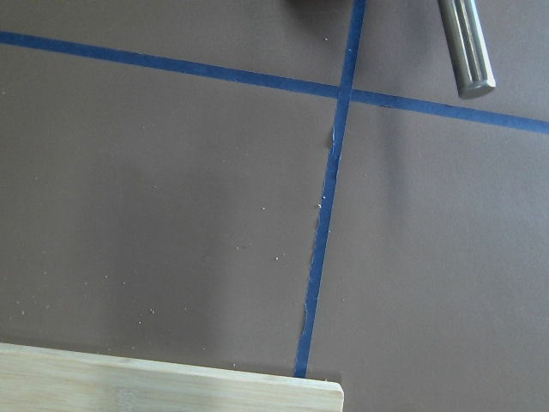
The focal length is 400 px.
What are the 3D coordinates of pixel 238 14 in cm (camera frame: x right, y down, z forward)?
(-3.0, -15.7, 32.7)

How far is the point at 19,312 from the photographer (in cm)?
32.6

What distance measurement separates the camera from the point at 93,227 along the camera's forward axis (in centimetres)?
32.7

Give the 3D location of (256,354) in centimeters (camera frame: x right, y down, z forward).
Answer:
(-1.6, 12.6, 33.3)

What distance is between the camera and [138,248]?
32.9 centimetres

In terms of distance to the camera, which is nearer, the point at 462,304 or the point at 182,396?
the point at 182,396

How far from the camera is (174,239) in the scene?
12.97 inches

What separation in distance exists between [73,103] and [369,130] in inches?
9.65

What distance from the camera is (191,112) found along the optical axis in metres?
0.327

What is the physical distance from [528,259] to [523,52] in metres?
0.177

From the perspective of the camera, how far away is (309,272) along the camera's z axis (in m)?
0.333

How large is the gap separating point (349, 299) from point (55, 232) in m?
0.250

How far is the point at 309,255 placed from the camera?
13.10 inches

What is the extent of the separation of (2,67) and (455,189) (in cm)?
38.9

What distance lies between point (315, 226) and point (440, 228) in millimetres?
107

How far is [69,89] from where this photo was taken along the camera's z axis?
324 millimetres

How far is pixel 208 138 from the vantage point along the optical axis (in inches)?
12.93

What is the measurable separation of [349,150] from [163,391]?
247mm

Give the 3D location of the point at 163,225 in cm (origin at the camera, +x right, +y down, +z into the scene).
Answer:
(-9.3, 1.7, 32.9)
